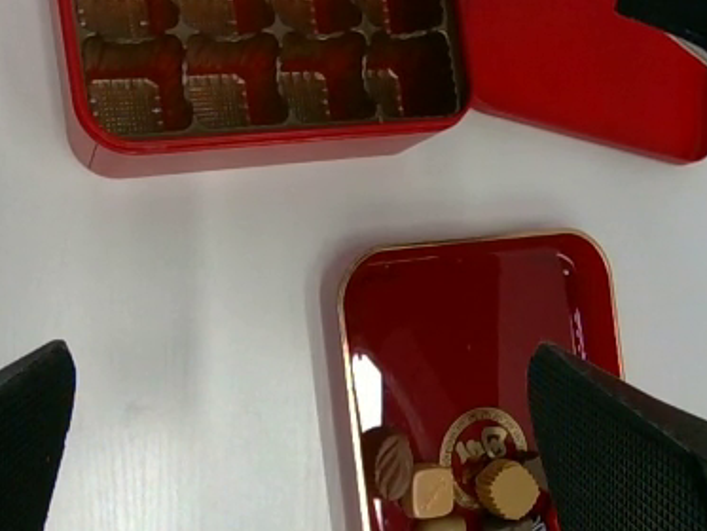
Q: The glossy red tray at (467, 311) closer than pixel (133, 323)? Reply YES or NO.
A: NO
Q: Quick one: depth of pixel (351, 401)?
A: The estimated depth of pixel (351, 401) from the camera is 36.7 centimeters.
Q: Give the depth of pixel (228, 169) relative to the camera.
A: From where the picture was taken, pixel (228, 169) is about 36.1 centimeters away.
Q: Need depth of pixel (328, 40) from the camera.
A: Looking through the camera, pixel (328, 40) is about 35.5 centimeters away.
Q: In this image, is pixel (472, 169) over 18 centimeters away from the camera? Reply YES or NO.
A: YES
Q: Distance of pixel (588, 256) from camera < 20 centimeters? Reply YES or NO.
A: NO
